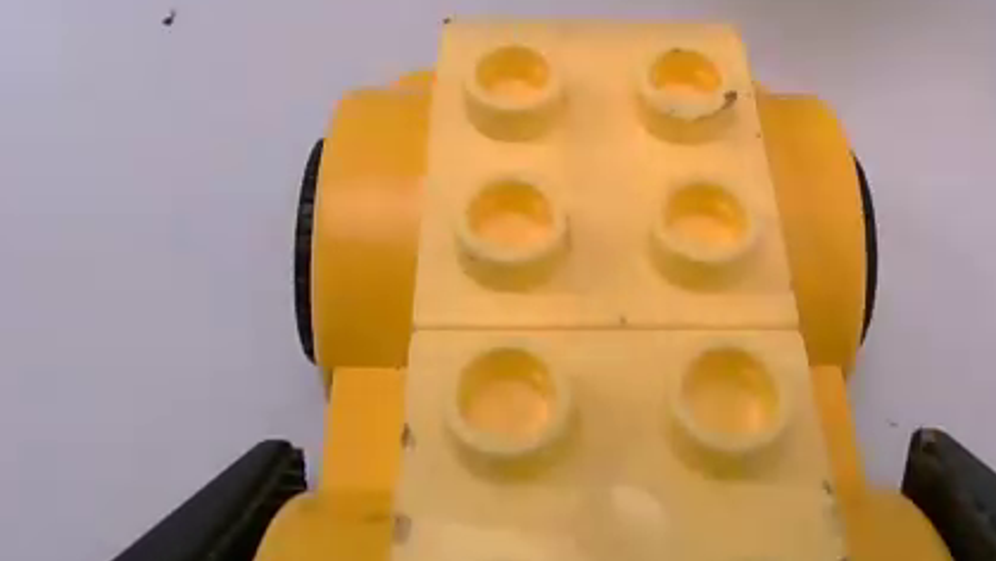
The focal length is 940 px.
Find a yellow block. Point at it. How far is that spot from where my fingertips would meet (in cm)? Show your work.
Where the fingertips would meet: at (599, 490), depth ≈ 9.5 cm
Yellow block: at (597, 167), depth ≈ 8.4 cm
Forward = object depth − fingertip depth = 8.4 − 9.5 = -1.1 cm
Right of the fingertips ≈ 0.0 cm
Down from the fingertips ≈ -3.3 cm
Total distance = √(forward² + right² + down²) = √((-1.1)² + 0.0² + (-3.3)²) = 3.5 cm
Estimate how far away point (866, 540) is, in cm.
7.2
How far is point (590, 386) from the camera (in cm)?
7.0
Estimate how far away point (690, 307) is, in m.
0.075
